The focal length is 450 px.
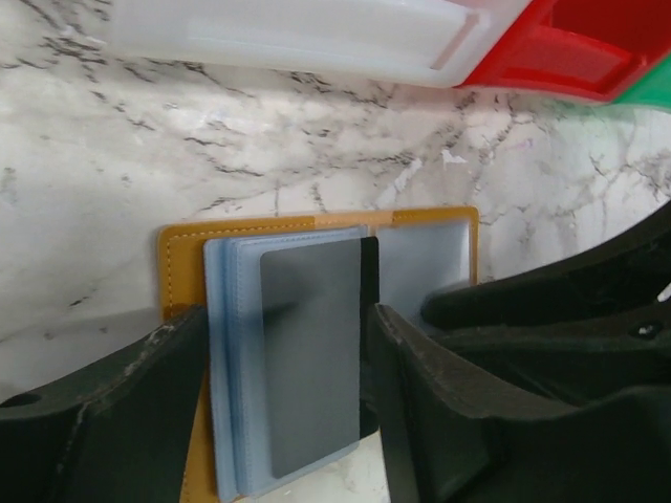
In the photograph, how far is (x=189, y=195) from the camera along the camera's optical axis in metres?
0.145

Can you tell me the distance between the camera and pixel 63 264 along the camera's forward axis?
125mm

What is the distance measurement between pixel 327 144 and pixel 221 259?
0.061m

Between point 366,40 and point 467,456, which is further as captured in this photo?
point 366,40

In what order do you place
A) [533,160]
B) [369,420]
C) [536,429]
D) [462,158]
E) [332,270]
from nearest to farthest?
[536,429], [332,270], [369,420], [462,158], [533,160]

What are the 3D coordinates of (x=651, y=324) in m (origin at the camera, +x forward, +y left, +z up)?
(0.144, -0.098, -0.023)

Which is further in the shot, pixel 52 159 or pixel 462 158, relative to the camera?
pixel 462 158

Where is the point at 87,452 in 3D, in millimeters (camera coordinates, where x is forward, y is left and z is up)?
(63, 36, -29)

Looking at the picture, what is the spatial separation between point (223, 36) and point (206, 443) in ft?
0.434

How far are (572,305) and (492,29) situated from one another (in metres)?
0.116

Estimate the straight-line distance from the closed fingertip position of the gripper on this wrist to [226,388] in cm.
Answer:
3.8

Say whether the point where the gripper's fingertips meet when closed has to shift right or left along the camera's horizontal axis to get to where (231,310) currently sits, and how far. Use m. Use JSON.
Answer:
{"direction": "left", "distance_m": 0.021}

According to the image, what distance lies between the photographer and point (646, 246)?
17.9 cm

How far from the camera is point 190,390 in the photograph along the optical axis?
12.0 centimetres

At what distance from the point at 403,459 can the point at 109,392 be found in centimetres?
6.3

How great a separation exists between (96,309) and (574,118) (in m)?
0.283

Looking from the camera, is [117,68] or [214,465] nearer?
[117,68]

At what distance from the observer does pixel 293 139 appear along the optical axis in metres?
0.165

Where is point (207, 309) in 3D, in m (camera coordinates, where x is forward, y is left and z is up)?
(0.142, 0.041, -0.018)

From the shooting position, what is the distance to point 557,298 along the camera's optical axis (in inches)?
7.73

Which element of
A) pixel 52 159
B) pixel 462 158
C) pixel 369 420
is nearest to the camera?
pixel 52 159

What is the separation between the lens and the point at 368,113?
185 millimetres

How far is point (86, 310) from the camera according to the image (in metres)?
0.131

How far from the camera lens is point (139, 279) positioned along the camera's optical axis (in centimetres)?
13.9

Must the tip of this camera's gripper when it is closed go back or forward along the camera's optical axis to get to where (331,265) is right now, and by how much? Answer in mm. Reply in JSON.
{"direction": "forward", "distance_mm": 29}

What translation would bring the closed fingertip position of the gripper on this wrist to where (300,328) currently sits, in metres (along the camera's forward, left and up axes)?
(0.023, -0.002, -0.008)

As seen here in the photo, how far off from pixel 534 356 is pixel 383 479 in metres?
0.111
